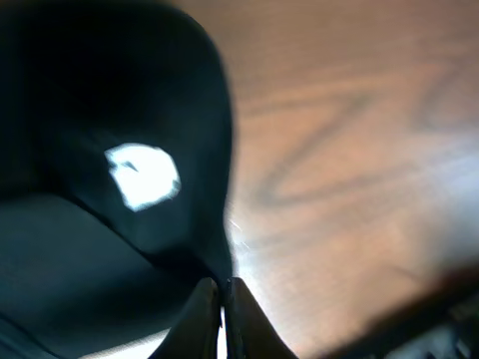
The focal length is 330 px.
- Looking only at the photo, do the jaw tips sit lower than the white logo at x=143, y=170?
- Yes.
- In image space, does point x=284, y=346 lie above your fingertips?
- No.
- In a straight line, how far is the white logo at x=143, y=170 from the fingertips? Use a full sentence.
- The white logo at x=143, y=170 is located 4.1 inches from the end effector's fingertips.
